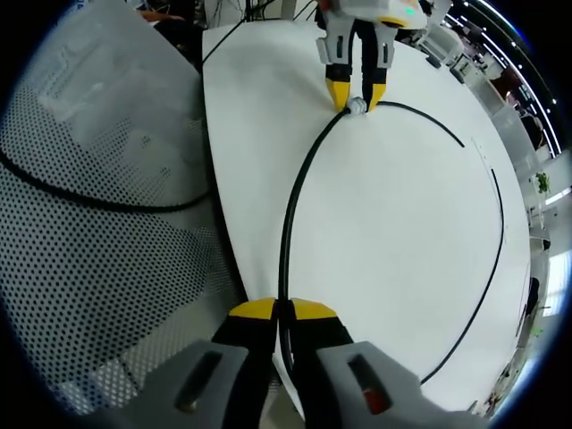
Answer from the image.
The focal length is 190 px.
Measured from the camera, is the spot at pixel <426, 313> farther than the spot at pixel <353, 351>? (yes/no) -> Yes.
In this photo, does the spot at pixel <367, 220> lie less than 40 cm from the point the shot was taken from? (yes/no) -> Yes.
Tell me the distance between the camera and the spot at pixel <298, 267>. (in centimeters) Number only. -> 15.6
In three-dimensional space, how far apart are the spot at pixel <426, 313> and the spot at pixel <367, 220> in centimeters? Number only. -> 14.2
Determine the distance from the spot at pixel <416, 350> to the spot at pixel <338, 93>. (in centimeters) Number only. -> 31.5
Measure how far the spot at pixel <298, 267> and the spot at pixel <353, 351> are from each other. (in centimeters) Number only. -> 10.4
